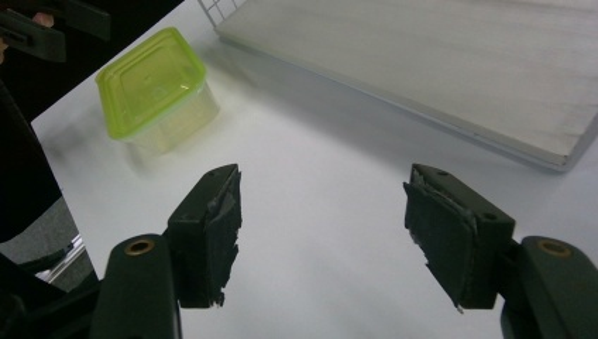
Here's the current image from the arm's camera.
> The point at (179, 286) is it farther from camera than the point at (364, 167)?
No
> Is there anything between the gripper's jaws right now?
No, nothing.
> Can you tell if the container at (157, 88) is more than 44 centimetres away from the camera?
No
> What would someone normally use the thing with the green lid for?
It is normally used for storing food or other small items.
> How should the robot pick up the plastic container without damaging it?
Grip it gently by its sides so the thin plastic isn't crushed.
